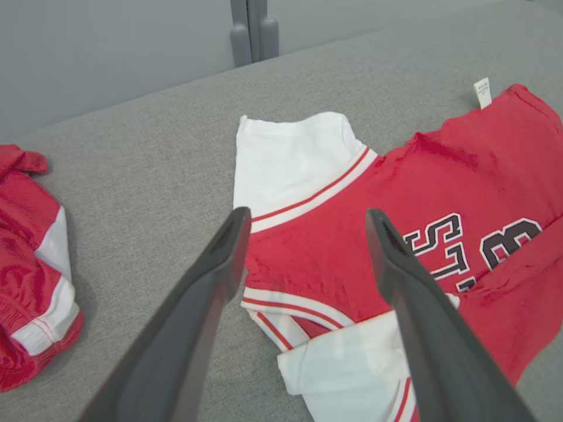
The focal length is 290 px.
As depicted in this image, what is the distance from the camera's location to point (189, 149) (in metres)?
0.30

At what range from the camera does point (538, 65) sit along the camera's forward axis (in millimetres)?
388

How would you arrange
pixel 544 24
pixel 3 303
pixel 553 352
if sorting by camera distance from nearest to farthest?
1. pixel 3 303
2. pixel 553 352
3. pixel 544 24

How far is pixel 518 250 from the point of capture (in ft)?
0.84

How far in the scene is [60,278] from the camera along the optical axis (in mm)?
218

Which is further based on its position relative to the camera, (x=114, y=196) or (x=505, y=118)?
(x=505, y=118)

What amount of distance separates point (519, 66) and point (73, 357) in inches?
24.61

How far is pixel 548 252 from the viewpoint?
0.25m

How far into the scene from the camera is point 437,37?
0.41m

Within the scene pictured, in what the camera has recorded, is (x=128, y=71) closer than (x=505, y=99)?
No

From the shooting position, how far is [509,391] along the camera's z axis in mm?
49

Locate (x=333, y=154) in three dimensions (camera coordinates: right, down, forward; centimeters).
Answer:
(5.2, -5.7, 28.2)

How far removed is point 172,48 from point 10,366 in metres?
0.57

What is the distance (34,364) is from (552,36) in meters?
0.79

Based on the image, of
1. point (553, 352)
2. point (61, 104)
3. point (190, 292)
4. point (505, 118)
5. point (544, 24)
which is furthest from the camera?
point (61, 104)

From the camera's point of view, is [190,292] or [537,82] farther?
[537,82]

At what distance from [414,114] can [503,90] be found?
15.0cm

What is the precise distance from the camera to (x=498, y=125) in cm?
32.2

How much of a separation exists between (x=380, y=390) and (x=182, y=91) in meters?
0.37

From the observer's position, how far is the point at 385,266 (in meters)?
0.08

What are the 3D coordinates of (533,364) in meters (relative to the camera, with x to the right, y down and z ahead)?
(0.229, 0.141, 0.242)

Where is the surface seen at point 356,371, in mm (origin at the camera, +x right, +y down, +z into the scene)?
(57, 121, 214)

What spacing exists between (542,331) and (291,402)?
226mm
